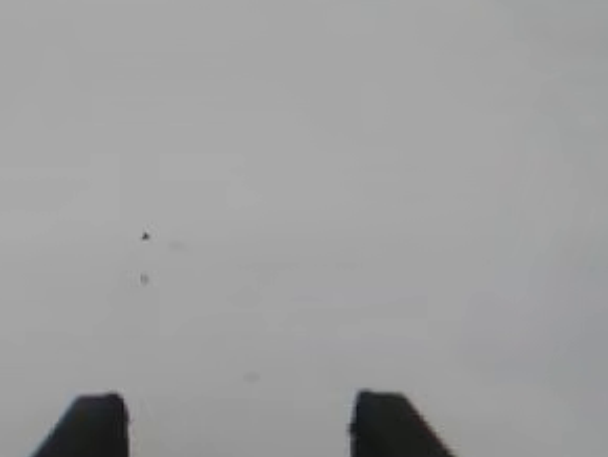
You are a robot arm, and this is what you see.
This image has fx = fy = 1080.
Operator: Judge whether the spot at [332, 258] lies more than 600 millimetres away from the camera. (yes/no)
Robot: no
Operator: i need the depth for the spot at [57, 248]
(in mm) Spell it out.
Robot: four hundred thirteen millimetres
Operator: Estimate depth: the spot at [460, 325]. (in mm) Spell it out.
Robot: three hundred seventy-nine millimetres
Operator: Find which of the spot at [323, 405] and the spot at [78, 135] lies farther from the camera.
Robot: the spot at [78, 135]
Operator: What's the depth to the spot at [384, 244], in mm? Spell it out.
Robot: four hundred two millimetres
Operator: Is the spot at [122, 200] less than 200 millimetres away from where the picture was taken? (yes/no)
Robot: no
